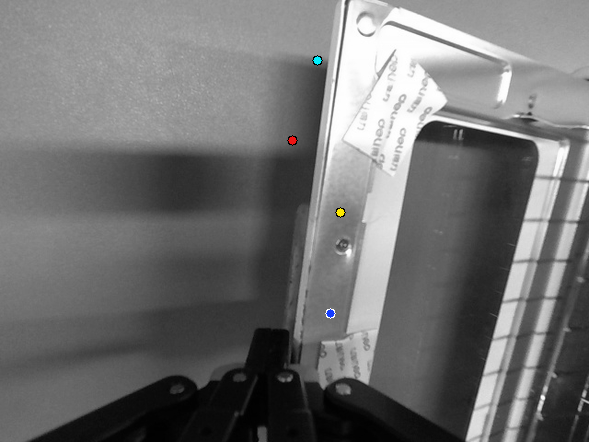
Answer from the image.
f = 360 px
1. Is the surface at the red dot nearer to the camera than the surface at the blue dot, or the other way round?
the surface at the blue dot
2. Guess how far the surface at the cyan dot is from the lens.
around 176 millimeters
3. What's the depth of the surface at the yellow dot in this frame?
around 124 millimeters
